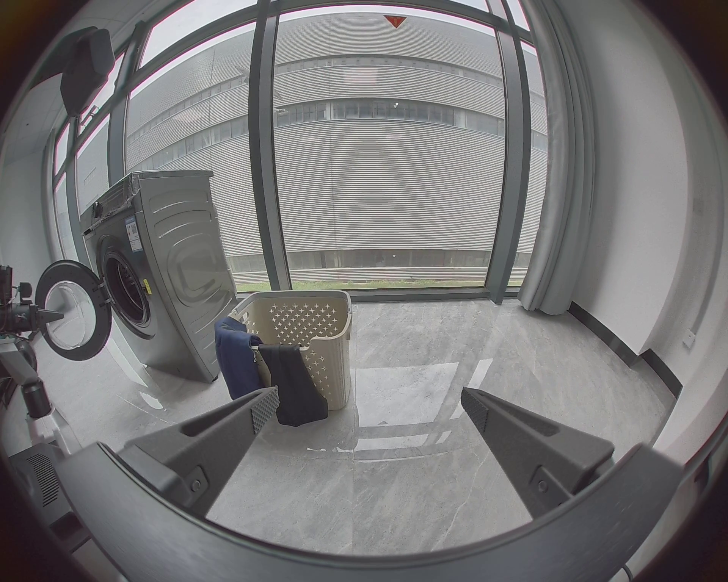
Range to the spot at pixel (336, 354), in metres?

about 0.491 m

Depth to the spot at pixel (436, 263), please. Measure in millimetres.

about 1303 mm

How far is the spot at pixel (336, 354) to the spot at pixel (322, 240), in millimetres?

about 884 mm

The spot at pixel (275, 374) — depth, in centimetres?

about 46.2 cm

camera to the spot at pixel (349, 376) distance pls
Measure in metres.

about 0.648 m

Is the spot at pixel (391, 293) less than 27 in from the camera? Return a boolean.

false

